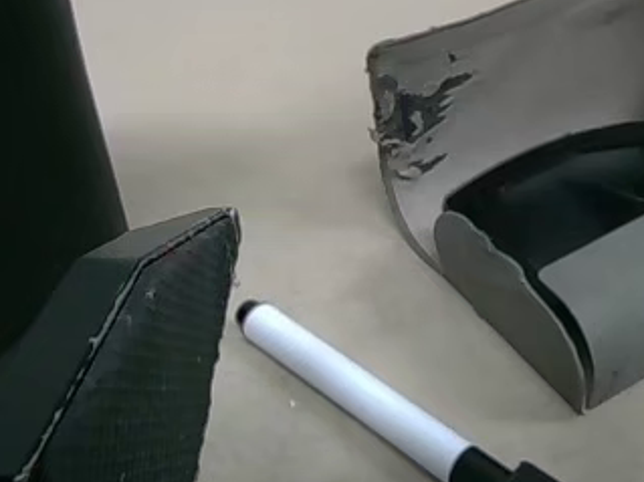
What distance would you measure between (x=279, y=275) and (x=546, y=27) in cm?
10.0

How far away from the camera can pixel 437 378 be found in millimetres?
182

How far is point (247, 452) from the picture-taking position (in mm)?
175

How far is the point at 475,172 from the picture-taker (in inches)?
9.01

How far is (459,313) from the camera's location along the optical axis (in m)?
0.197

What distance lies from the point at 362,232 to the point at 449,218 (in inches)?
1.67

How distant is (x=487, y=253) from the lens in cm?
17.6

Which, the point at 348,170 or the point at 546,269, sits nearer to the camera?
the point at 546,269

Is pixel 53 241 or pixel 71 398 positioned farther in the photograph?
pixel 53 241

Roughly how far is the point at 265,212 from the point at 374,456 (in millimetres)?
97

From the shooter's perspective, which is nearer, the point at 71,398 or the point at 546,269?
the point at 71,398

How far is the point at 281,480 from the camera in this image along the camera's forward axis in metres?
0.168

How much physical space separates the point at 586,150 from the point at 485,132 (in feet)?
0.117

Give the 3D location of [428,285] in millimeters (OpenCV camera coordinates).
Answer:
(28, 11, 207)

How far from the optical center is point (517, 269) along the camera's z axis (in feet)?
0.540

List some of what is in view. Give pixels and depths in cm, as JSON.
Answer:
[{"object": "black-capped marker", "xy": [451, 454], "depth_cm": 15.3}]

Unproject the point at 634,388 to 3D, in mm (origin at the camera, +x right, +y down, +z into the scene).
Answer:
(67, 32, 167)

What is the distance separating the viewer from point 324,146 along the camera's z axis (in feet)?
0.881
